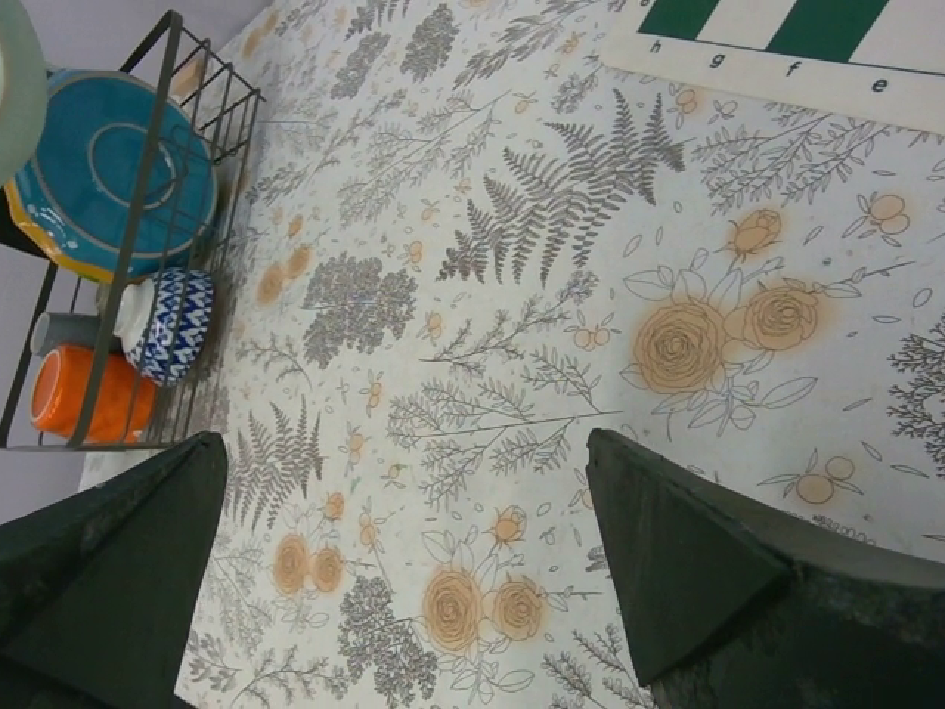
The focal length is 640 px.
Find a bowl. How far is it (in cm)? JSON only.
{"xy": [161, 343], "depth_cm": 55.1}
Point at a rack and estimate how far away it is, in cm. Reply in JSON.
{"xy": [226, 146], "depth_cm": 69.8}
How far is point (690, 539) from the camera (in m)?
0.09
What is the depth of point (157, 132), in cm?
53.1
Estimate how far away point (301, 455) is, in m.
0.45
